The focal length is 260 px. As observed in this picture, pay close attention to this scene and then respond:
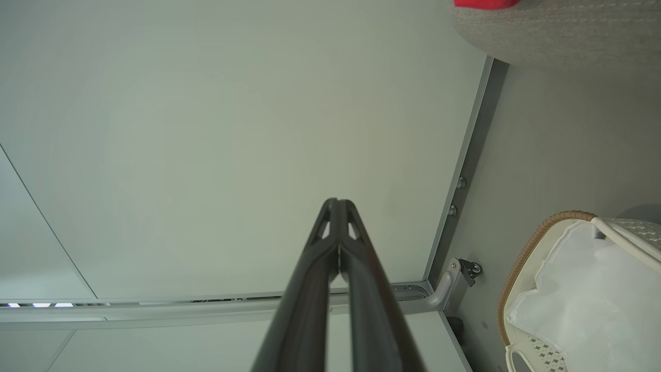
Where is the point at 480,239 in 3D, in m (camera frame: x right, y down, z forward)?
(0.429, 0.157, 0.716)

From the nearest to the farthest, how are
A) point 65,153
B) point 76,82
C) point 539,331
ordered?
point 539,331
point 76,82
point 65,153

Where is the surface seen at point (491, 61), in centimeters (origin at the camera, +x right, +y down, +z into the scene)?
(36.8, -28.4, 56.7)

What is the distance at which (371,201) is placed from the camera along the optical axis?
2.410 feet

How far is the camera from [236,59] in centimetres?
52.8

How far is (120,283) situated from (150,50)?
2.453ft

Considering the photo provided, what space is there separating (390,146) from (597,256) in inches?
17.06

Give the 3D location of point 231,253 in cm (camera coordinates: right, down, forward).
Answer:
(-30.7, 21.5, 78.2)

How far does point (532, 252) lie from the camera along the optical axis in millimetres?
387

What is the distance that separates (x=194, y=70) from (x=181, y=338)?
71.6cm

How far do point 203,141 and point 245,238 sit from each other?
1.025 feet

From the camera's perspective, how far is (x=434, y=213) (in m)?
0.773

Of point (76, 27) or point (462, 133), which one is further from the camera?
point (462, 133)

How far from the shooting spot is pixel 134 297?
0.841 meters

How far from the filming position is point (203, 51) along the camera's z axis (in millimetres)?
514

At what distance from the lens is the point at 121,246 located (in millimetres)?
725

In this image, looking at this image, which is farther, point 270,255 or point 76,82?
point 270,255

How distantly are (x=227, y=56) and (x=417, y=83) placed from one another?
42.4 centimetres

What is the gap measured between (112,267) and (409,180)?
3.103 feet

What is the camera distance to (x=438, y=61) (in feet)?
1.837

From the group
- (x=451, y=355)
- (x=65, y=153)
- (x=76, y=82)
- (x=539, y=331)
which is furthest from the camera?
(x=451, y=355)

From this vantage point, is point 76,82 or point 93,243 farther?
point 93,243

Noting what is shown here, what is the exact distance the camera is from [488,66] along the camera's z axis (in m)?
0.572
